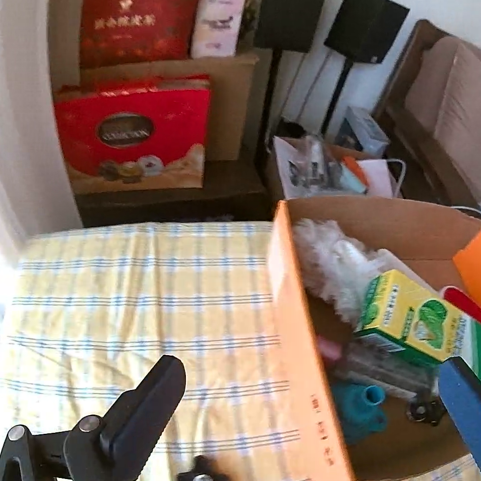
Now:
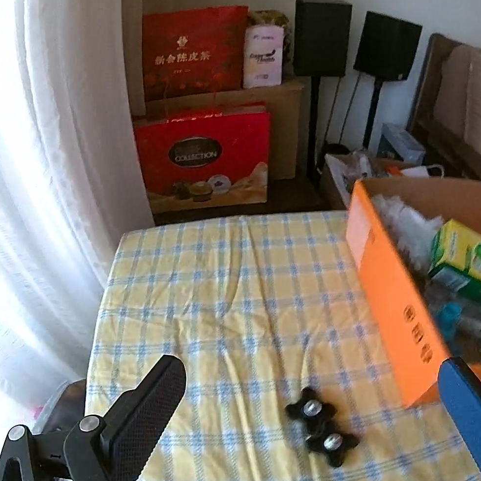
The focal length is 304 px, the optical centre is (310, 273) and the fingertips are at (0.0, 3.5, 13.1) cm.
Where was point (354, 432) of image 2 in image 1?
out of view
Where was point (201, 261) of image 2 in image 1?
[98, 284]
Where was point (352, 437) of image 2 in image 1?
out of view
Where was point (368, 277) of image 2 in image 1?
[281, 326]
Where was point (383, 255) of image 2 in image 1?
[295, 316]
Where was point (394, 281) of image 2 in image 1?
[302, 355]
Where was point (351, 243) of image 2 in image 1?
[270, 273]
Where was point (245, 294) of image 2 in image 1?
[141, 331]
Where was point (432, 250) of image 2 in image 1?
[364, 304]
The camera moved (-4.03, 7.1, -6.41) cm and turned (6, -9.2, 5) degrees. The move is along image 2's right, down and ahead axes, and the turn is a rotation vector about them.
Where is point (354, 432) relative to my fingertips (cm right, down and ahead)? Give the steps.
Same point in image 1: out of view, so can't triangulate
Estimated depth ≈ 24.0 cm
Right of the camera ≈ 3.9 cm
Down from the camera ≈ 14.1 cm
From the fingertips = (right, down, depth) − fingertips = (3.9, 14.1, 24.0) − (0.0, 3.5, 13.1) = (3.9, 10.6, 10.9) cm
Between the fingers? no
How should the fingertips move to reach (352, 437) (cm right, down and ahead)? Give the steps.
Same point in image 1: out of view, so can't triangulate
Estimated depth ≈ 23.1 cm
Right of the camera ≈ 3.6 cm
Down from the camera ≈ 14.0 cm
From the fingertips = (right, down, depth) − fingertips = (3.6, 14.0, 23.1) − (0.0, 3.5, 13.1) = (3.6, 10.5, 10.0) cm
Between the fingers? no
